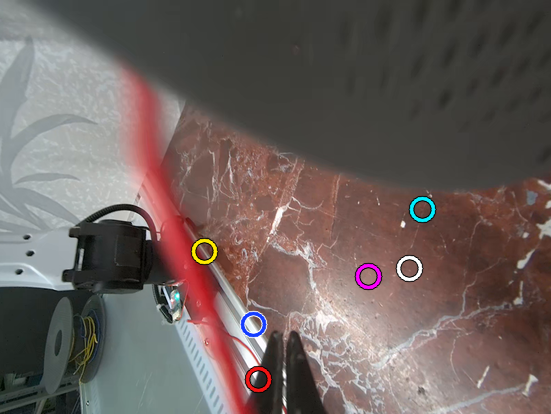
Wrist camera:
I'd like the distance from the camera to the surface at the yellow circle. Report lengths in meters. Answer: 0.379 m
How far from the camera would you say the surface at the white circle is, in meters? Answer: 0.187 m
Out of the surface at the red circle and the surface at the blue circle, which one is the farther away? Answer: The surface at the blue circle
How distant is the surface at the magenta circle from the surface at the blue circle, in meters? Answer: 0.154 m
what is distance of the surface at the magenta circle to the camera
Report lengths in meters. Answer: 0.207 m
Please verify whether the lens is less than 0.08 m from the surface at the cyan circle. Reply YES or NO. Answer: NO
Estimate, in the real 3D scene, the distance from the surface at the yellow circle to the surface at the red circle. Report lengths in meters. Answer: 0.330 m
